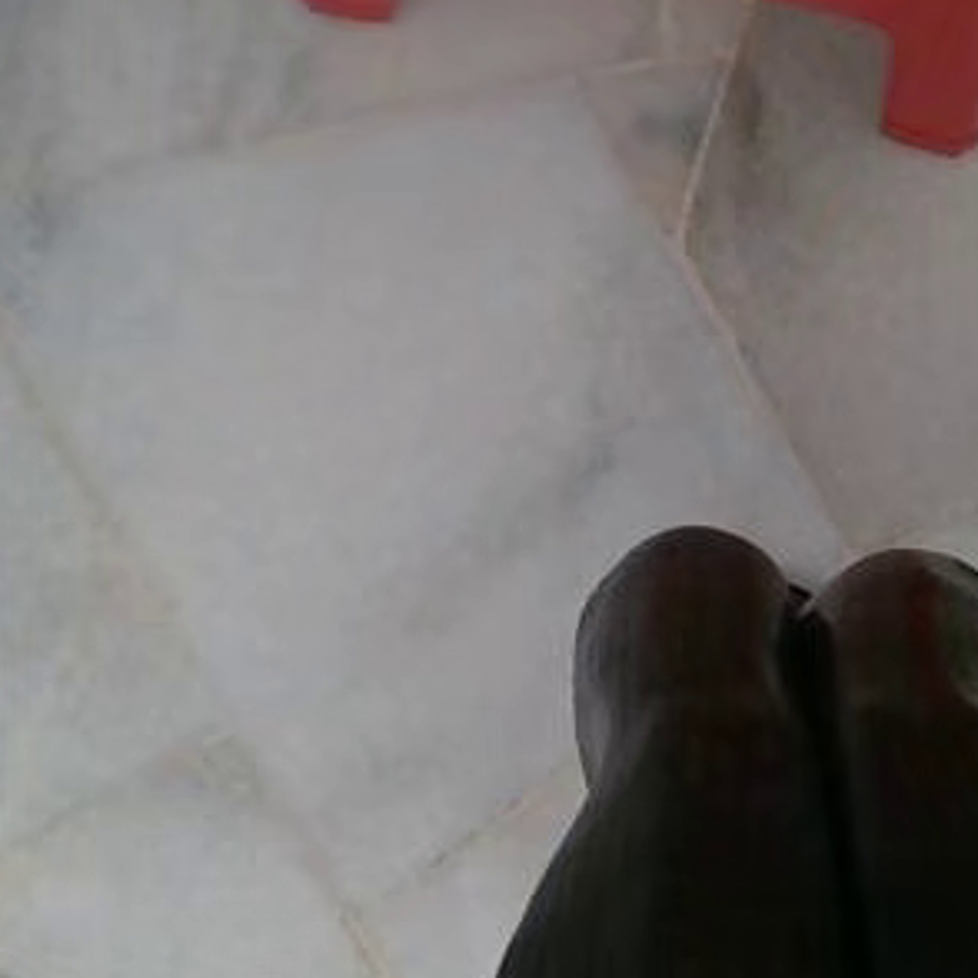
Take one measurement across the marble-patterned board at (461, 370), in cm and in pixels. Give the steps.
True span ≈ 28.2 cm
Edges: (155, 558), (666, 246)
Span in the image = sqrt((666 - 155)^2 + (558 - 246)^2) = 599 px
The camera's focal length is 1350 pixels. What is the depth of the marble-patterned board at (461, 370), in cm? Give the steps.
Depth = focal length * true span / span in the image = 1350 * 28.2 / 599 = 63.6 cm
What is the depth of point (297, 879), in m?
0.637
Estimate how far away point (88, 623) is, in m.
0.633
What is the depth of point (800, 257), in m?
0.636
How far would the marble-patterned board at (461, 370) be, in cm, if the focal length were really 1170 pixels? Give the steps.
Depth = focal length * true span / span in the image = 1170 * 28.2 / 599 = 55.1 cm
